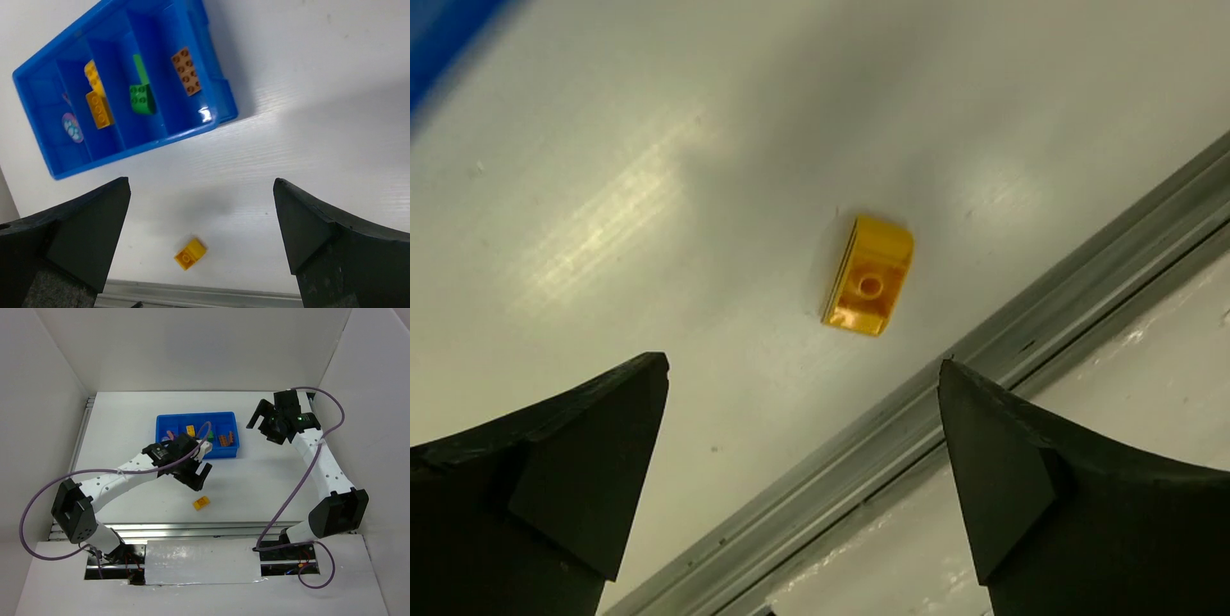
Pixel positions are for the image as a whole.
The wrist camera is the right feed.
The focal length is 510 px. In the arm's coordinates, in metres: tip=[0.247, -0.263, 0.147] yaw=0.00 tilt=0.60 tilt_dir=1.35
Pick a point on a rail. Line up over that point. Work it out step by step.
Rail: at (1012, 340)
Where the gripper would land: (775, 271)
Error right in the picture ≈ 0.146 m
Error up in the picture ≈ -0.049 m
Picture right, in the arm's axes = (cos(yaw), sin(yaw)) = (cos(0.00), sin(0.00)) = (1.000, 0.000)
Picture up, in the arm's axes = (-sin(yaw), cos(yaw)) = (0.000, 1.000)
Move = error right · picture right + error up · picture up = 0.146 · (1.000, 0.000) + (-0.049) · (0.000, 1.000) = (0.146, -0.049) m
Target = tip + move = (0.247, -0.263) + (0.146, -0.049) = (0.393, -0.312) m
Distance to move = √(0.146² + (-0.049)²) = 0.154 m
Lined up already (within 0.02 m)? 0.154 ≥ 0.02, so no
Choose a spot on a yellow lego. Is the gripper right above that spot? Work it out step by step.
Yellow lego: at (869, 275)
Where the gripper would land: (775, 271)
Error right in the picture ≈ 0.047 m
Error up in the picture ≈ 0.001 m
Picture right, in the arm's axes = (cos(yaw), sin(yaw)) = (cos(0.00), sin(0.00)) = (1.000, 0.000)
Picture up, in the arm's axes = (-sin(yaw), cos(yaw)) = (0.000, 1.000)
Move = error right · picture right + error up · picture up = 0.047 · (1.000, 0.000) + 0.001 · (0.000, 1.000) = (0.047, 0.001) m
Target = tip + move = (0.247, -0.263) + (0.047, 0.001) = (0.294, -0.262) m
Distance to move = √(0.047² + 0.001²) = 0.047 m
Lined up (within 0.02 m)? 0.047 ≥ 0.02, so no
